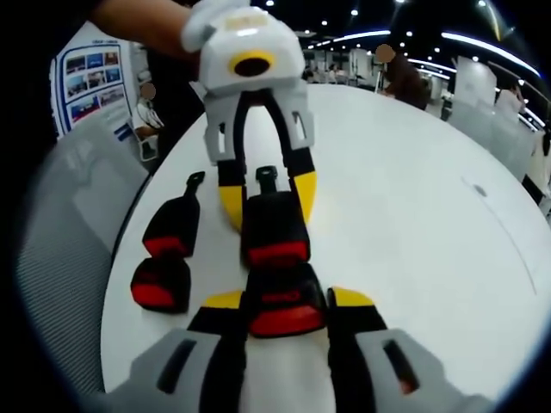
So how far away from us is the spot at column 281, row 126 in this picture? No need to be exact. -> 0.14 metres
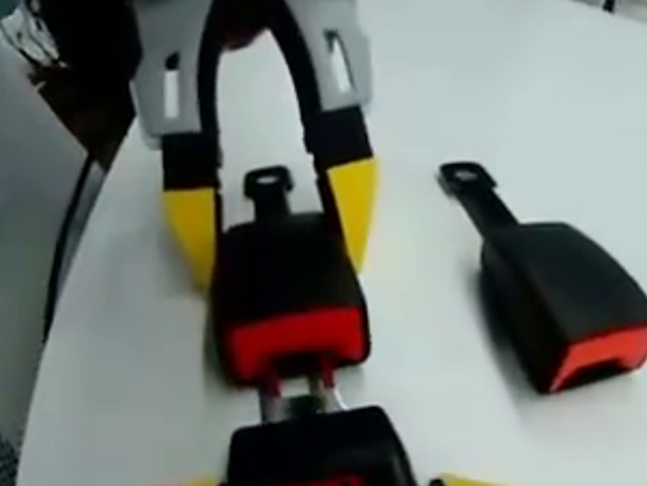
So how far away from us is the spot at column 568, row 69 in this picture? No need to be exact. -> 0.46 metres
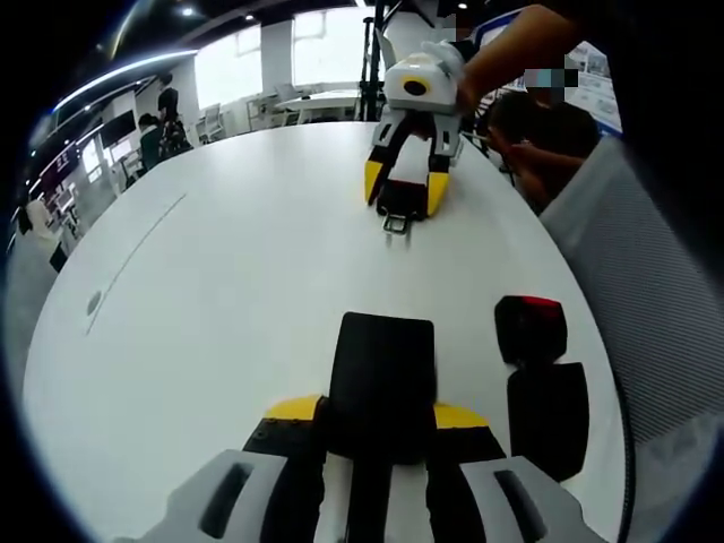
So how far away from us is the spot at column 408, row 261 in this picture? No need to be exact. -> 0.20 metres
